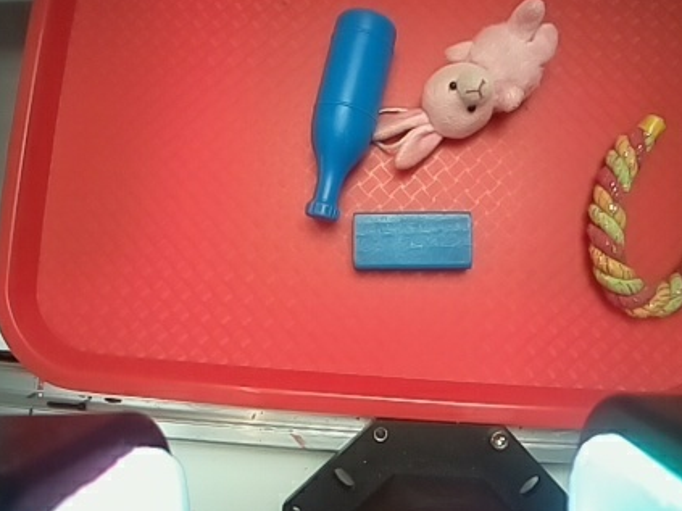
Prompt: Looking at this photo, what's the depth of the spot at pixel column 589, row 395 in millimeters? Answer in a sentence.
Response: That's 267 mm.

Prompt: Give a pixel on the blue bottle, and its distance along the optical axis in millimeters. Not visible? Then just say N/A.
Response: column 345, row 102, 262 mm

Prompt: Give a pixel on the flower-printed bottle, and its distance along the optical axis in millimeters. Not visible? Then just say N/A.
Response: N/A

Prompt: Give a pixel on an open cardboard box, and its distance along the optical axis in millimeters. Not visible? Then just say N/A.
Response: N/A

